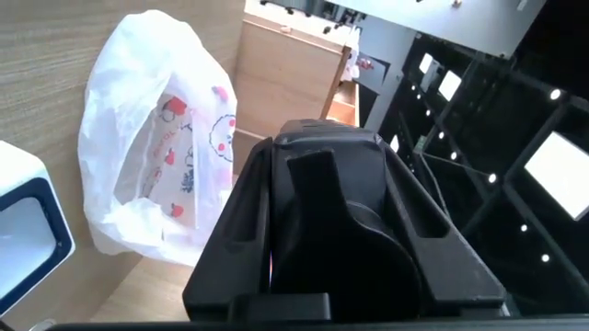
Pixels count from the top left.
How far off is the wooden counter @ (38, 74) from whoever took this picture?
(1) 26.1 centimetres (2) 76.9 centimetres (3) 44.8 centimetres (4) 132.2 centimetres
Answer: (1)
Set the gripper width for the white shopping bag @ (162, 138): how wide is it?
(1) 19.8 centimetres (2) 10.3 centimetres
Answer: (1)
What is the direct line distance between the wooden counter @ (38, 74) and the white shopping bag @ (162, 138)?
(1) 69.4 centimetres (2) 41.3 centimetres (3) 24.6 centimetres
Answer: (3)
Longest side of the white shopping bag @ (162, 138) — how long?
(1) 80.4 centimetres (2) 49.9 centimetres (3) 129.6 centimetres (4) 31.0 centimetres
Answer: (4)
